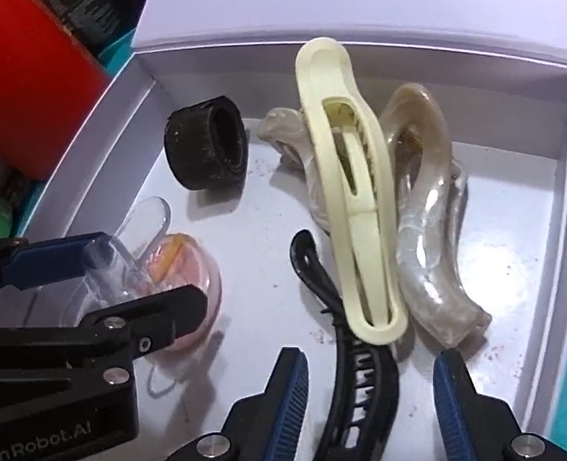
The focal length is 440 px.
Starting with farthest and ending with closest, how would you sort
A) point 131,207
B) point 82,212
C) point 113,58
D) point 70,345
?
1. point 113,58
2. point 131,207
3. point 82,212
4. point 70,345

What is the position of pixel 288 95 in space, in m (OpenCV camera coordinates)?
(0.001, -0.064, 0.204)

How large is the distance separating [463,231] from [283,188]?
0.085 m

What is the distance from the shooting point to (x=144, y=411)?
0.185 metres

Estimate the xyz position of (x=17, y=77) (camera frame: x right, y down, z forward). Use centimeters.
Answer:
(-17.9, -9.8, 24.2)

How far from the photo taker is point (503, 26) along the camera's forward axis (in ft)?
0.423

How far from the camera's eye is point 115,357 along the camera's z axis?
11.7cm

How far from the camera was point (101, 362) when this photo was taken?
114 mm

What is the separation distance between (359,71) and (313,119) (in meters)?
0.044

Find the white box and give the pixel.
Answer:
(552, 257)

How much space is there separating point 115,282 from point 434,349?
5.14 inches

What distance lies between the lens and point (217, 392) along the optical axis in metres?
0.176

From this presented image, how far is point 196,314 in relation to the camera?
0.165 meters

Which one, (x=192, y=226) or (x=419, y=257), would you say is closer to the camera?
(x=419, y=257)

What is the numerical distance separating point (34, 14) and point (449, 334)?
0.305m

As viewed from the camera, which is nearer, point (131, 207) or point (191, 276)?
point (191, 276)

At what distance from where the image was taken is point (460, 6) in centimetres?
13.6

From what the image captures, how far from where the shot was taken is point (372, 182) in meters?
0.136
